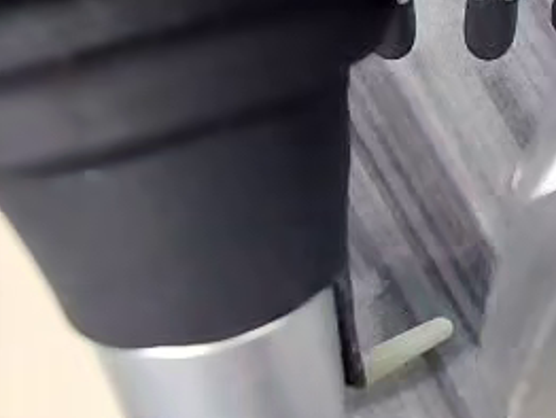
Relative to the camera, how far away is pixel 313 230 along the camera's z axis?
6.1 cm

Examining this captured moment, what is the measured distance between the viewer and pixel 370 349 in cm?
66.7

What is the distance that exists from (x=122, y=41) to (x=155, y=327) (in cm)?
2.6

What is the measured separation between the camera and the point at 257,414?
6.6cm

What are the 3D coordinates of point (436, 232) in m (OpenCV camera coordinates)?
(0.157, 0.022, 0.624)

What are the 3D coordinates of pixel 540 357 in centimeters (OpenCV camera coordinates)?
(4.3, 2.4, 10.0)

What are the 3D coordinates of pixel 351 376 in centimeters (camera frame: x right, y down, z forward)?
(1.0, 2.2, 8.4)

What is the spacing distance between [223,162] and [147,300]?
15mm

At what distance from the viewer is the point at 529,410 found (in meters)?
0.107

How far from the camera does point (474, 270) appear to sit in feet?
1.993

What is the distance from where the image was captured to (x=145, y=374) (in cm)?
6.5

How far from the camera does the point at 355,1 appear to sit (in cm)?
5.7

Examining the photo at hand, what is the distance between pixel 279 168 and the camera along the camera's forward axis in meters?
0.057

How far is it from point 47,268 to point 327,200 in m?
0.026

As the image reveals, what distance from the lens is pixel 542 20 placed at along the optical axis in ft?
1.842

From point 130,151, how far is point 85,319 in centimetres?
1.9
